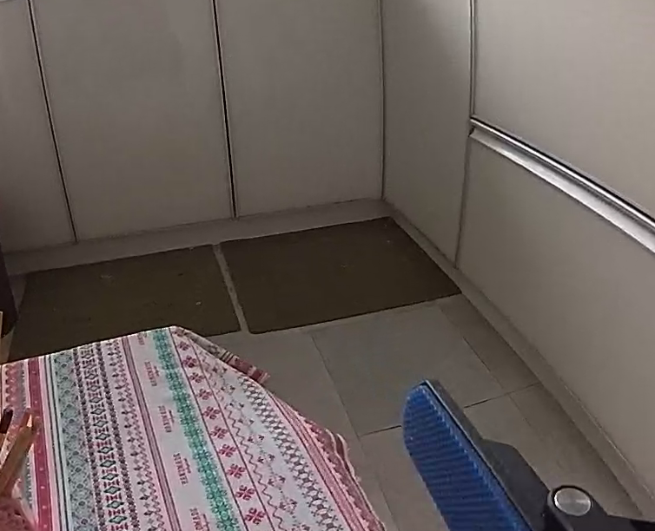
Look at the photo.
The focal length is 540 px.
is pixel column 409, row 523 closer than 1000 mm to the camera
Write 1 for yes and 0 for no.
1
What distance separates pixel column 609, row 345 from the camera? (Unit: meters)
Pixel column 609, row 345 appears at a camera distance of 0.708 m.
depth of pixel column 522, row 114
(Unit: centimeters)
The estimated depth of pixel column 522, row 114 from the camera is 81.6 cm.
